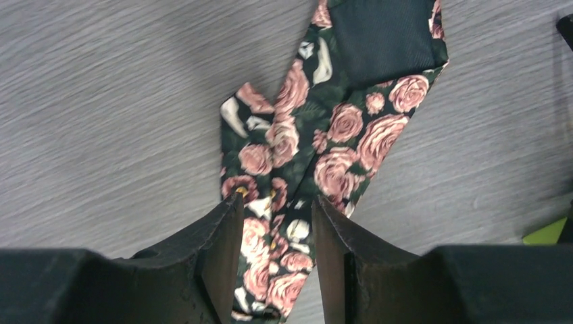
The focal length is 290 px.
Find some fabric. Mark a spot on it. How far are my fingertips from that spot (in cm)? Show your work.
Where the fingertips would meet: at (277, 201), depth ≈ 14.9 cm
Fabric: at (307, 144), depth ≈ 18.0 cm
Forward = object depth − fingertip depth = 18.0 − 14.9 = 3.1 cm
Right of the fingertips ≈ 1.8 cm
Down from the fingertips ≈ -3.1 cm
Total distance = √(forward² + right² + down²) = √(3.1² + 1.8² + (-3.1)²) = 4.7 cm
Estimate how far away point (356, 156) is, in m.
0.180
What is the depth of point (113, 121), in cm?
18.3
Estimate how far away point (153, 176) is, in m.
0.195
